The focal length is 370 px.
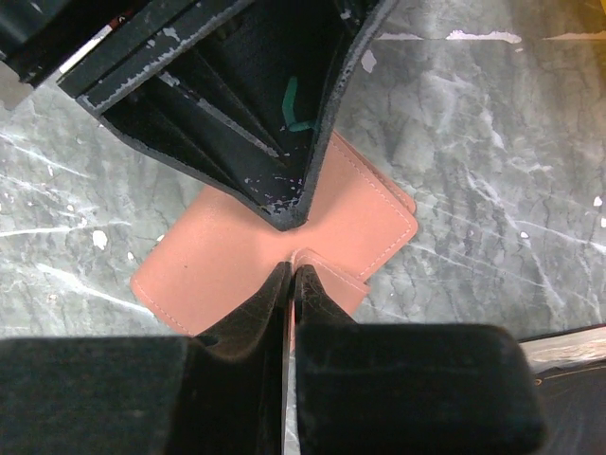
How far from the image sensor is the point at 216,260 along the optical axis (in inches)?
6.00

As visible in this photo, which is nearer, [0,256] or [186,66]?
[186,66]

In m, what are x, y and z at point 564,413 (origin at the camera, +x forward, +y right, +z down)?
(0.171, 0.118, 0.088)

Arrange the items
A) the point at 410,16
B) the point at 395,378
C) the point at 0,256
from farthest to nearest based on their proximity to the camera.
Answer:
1. the point at 0,256
2. the point at 410,16
3. the point at 395,378

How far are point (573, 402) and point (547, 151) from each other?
11.5cm

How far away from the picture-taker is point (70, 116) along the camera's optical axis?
158 millimetres

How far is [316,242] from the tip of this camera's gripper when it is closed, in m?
0.012

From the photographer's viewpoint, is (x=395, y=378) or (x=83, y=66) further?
(x=83, y=66)

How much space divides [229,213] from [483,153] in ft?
0.368

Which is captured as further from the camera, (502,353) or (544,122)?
(544,122)

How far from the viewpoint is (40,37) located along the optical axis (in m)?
0.063

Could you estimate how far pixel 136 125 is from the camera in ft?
0.313

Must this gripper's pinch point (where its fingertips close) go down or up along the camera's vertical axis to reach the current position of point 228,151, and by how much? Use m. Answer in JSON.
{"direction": "up", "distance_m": 0.039}

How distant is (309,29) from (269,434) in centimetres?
8.6

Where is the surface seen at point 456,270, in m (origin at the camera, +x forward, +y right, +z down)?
(0.173, 0.069, 0.021)

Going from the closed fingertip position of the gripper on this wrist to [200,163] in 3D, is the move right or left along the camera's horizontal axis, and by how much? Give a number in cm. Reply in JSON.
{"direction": "left", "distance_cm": 3.0}

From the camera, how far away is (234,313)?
94mm

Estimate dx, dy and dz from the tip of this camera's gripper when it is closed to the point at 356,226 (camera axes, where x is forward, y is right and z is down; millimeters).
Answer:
(4, 22, -16)

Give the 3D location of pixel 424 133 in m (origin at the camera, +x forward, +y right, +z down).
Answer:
(0.160, 0.049, -0.039)

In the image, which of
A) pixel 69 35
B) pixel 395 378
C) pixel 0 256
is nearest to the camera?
pixel 395 378

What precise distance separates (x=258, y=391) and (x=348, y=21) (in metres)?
0.069

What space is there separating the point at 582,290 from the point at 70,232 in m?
0.242

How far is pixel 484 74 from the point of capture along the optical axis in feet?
0.509

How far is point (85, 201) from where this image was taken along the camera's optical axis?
165 millimetres

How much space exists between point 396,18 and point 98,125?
0.133 meters

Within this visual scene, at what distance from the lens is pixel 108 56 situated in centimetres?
7.5

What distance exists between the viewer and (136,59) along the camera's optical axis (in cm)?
7.5
